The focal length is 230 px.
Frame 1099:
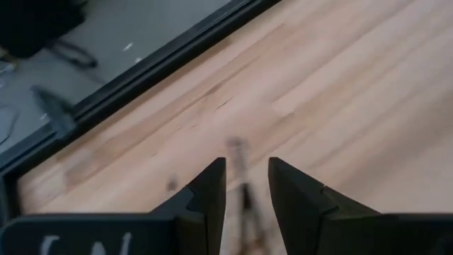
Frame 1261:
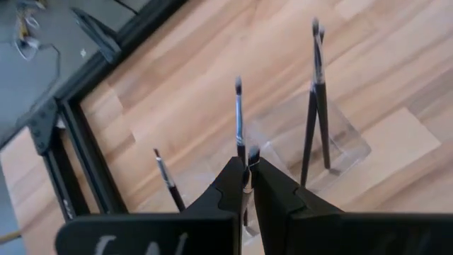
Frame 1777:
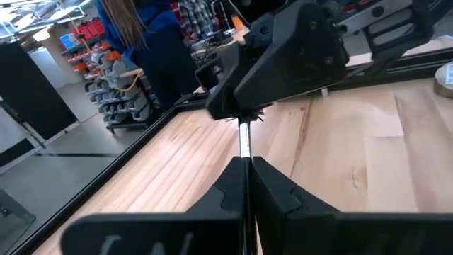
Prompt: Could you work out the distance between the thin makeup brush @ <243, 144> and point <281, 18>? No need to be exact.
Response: 9 centimeters.

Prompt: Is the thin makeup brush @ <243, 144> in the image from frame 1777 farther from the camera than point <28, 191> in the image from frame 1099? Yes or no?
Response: No.

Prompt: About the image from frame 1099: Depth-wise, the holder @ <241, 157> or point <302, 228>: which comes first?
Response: Point <302, 228>.

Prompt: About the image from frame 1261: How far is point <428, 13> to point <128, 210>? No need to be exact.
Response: 37 centimeters.

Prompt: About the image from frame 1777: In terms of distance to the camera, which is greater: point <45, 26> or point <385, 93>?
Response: Point <45, 26>.

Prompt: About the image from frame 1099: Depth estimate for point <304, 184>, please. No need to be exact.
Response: 8 centimeters.

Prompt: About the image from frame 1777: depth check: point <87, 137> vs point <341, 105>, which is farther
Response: Point <87, 137>.

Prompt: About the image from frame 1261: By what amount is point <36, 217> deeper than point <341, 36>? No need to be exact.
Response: 11 centimeters.

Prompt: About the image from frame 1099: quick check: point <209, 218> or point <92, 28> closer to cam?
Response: Point <209, 218>.

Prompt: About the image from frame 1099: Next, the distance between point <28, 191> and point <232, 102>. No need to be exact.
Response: 29 centimeters.

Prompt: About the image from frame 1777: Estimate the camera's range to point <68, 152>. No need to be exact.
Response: 337 centimeters.

